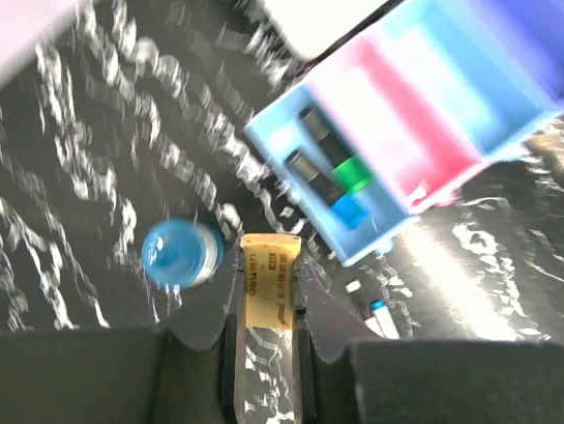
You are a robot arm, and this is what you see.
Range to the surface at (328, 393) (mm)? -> 58 millimetres
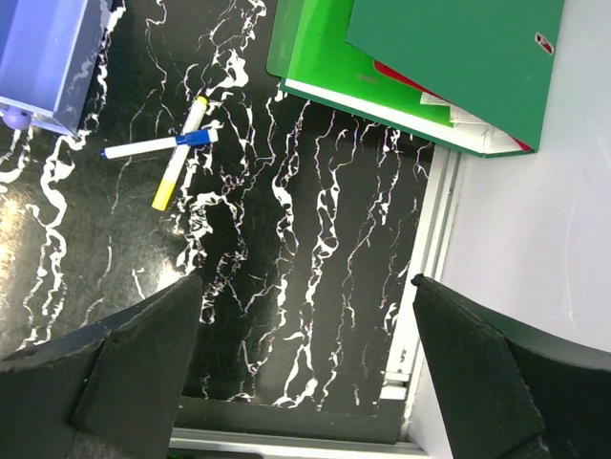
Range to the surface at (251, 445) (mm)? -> 409 millimetres
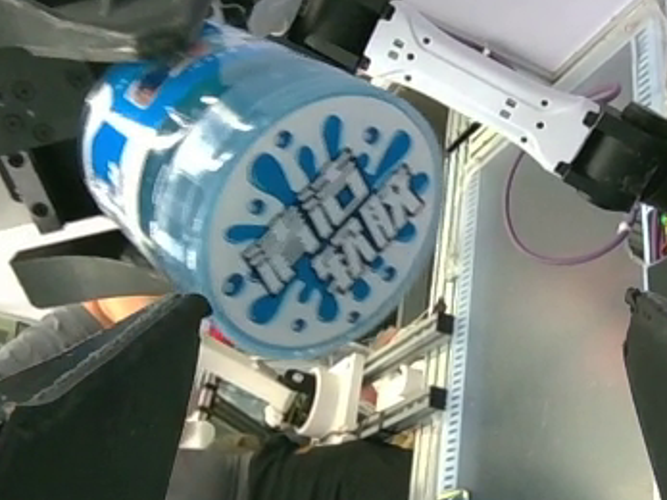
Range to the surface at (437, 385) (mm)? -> 1009 millimetres
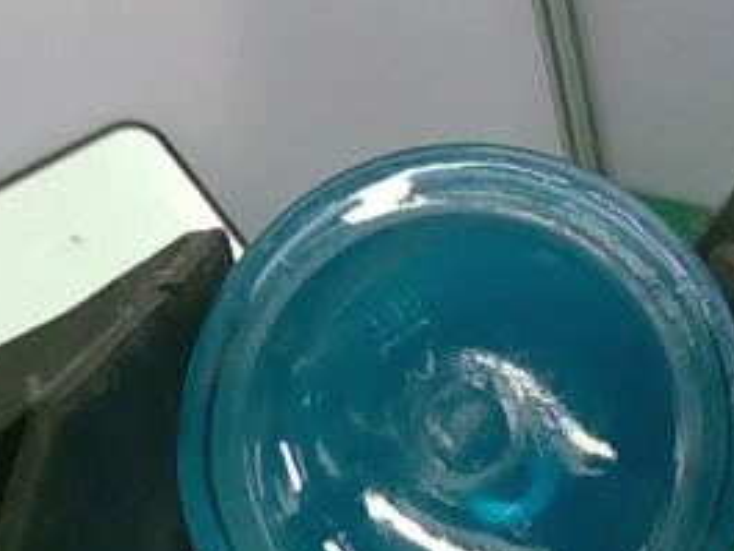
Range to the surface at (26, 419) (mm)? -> 93 millimetres
